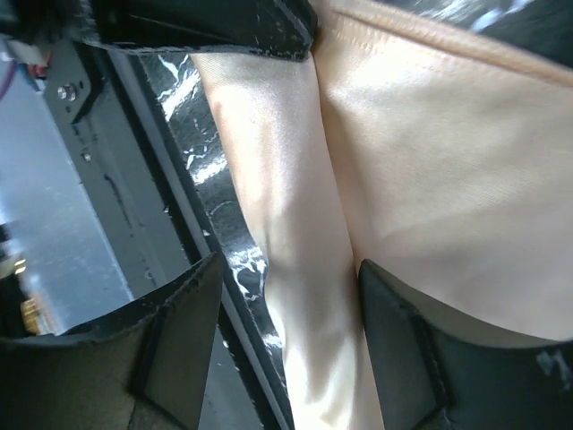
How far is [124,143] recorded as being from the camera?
10.64 inches

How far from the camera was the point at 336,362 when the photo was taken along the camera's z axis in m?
0.145

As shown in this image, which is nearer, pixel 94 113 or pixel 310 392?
pixel 310 392

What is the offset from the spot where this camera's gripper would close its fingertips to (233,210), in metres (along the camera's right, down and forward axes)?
(-0.034, -0.024, 0.070)

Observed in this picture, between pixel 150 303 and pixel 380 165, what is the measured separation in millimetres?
105

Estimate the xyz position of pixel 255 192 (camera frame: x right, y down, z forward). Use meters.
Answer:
(-0.014, -0.011, 0.147)

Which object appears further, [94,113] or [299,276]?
[94,113]

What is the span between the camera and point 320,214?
0.479 feet

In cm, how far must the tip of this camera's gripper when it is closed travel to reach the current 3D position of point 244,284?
9.3

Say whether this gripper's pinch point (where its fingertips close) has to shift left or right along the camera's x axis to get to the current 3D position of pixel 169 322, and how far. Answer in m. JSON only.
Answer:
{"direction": "left", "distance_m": 0.029}

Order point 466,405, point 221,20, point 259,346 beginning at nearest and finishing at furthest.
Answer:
point 466,405 → point 221,20 → point 259,346

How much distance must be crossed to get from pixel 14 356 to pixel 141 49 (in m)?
0.117

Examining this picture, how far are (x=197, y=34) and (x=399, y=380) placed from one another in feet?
0.421

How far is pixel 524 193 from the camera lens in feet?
0.396

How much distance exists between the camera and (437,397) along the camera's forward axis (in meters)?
0.068

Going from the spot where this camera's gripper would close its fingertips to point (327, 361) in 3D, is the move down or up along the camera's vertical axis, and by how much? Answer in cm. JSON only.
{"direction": "down", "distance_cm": 4.0}

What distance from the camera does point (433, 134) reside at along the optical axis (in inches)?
5.24

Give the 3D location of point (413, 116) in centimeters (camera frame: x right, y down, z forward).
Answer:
(4.8, -4.0, 13.6)

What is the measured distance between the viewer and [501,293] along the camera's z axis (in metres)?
0.135

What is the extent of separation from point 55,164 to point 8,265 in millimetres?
424

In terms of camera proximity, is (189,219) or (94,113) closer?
(189,219)

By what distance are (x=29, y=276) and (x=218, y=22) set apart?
2.103 ft

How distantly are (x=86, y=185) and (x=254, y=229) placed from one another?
0.837 ft

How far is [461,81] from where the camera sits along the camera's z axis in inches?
4.80

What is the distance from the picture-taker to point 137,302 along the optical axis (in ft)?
0.312

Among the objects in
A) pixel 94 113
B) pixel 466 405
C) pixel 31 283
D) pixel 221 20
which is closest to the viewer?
pixel 466 405

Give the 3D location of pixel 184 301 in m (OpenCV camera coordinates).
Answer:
(-0.030, 0.024, 0.100)
